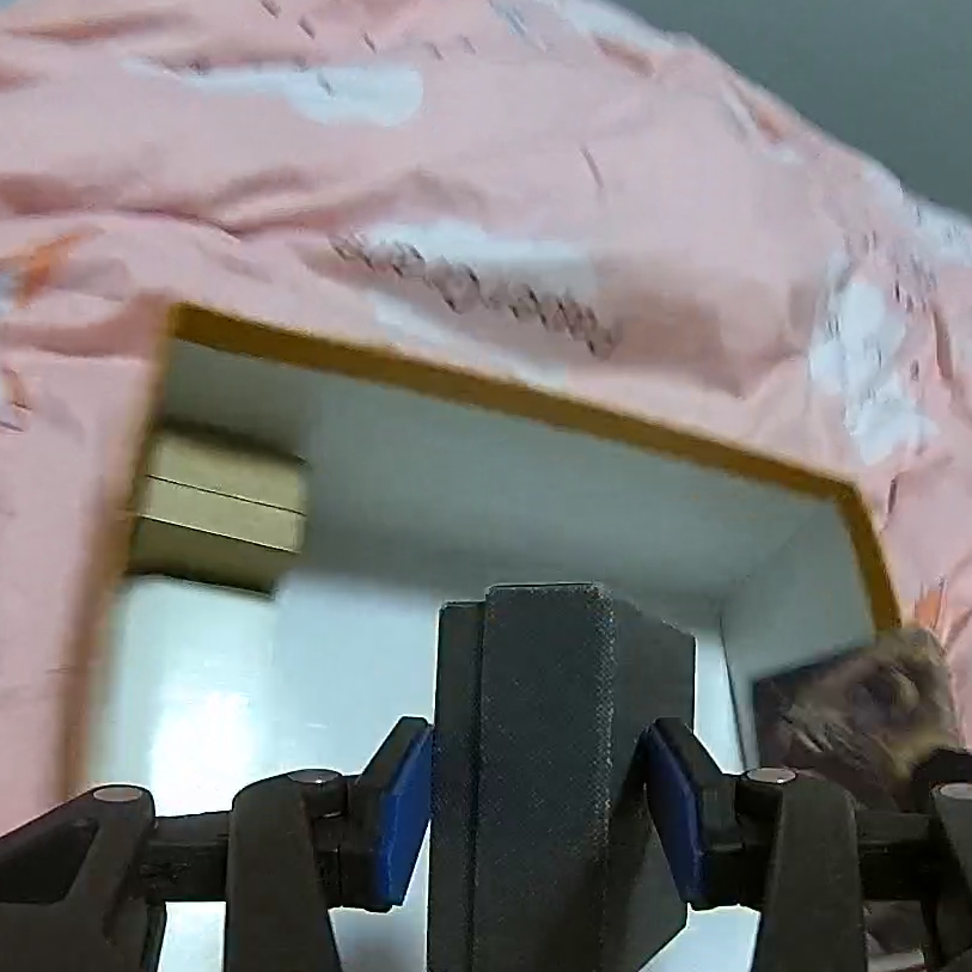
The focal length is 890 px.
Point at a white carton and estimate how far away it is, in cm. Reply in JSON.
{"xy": [201, 674], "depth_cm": 29.4}
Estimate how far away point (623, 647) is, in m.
0.14
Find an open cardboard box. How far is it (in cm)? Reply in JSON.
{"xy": [500, 399], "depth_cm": 32.3}
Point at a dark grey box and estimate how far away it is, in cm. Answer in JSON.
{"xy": [548, 782], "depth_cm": 13.1}
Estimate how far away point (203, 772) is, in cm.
27.5
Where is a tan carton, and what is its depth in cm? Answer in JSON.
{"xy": [219, 507], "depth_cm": 30.0}
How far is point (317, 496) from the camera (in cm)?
35.5
